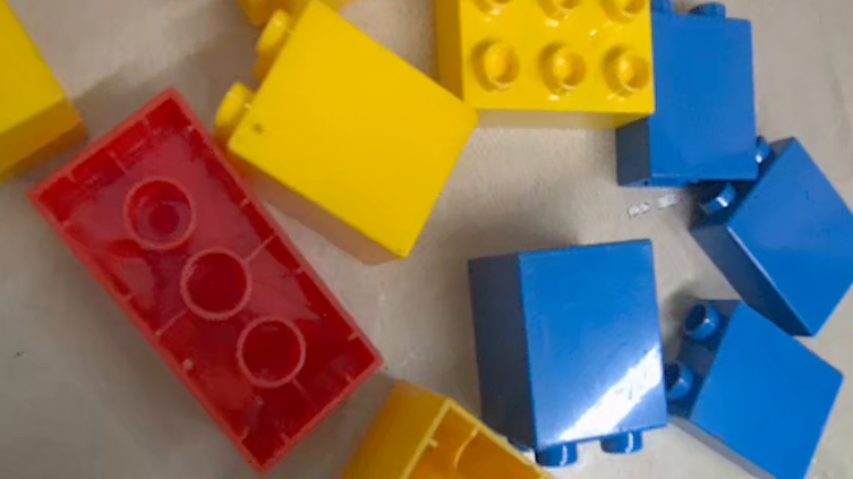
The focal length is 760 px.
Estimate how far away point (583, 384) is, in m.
0.159
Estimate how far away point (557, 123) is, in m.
0.180
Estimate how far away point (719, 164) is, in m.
0.185
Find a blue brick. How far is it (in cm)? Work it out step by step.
Position in the image: (569, 331)
Endpoints: (559, 250), (578, 443)
Size in the image = sqrt((578 - 559)^2 + (443 - 250)^2) = 194 px
Real size ≈ 3.8 cm
Depth = focal length * real size / size in the image = 760 * 3.8 / 194 = 14.9 cm
